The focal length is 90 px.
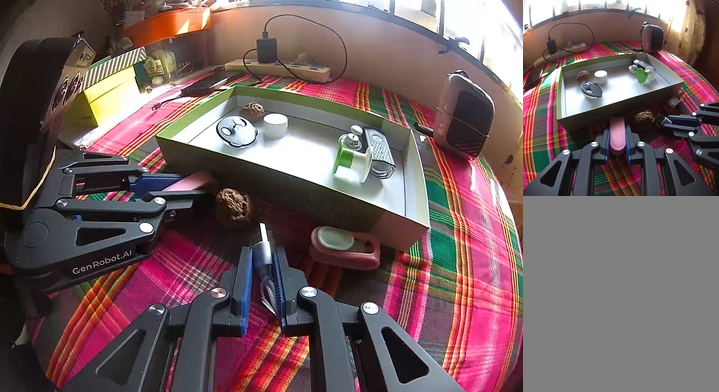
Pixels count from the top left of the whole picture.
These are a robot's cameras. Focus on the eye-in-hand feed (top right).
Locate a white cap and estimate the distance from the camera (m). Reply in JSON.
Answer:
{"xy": [600, 77], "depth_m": 0.176}

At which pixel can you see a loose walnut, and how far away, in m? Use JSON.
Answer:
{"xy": [643, 117], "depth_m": 0.114}

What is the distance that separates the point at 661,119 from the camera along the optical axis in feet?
0.414

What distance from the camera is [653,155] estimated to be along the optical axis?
61 millimetres

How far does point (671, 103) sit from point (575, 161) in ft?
0.506

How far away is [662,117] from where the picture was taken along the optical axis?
126 mm

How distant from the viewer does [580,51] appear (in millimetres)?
340

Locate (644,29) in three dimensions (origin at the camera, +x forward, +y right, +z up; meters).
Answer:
(0.292, 0.096, 0.279)

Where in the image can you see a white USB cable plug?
(660,118)

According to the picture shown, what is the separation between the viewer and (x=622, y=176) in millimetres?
82

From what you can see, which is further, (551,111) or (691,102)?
(691,102)

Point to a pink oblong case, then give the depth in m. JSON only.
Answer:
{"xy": [617, 135], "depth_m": 0.096}

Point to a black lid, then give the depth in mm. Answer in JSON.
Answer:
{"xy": [591, 89], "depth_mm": 151}

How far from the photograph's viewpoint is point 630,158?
6.5 cm

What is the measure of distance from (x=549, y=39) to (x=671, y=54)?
615 millimetres

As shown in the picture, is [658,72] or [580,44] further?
[580,44]

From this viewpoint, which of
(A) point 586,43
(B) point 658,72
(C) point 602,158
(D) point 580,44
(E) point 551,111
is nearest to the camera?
(C) point 602,158

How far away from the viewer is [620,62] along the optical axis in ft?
0.789

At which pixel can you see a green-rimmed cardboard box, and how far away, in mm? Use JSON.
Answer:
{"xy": [589, 119], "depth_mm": 112}

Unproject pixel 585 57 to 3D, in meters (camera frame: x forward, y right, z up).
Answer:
(0.294, -0.124, 0.147)

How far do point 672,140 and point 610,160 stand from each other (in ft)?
0.318

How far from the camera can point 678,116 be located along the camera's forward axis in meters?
0.119

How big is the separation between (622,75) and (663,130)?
0.495 ft
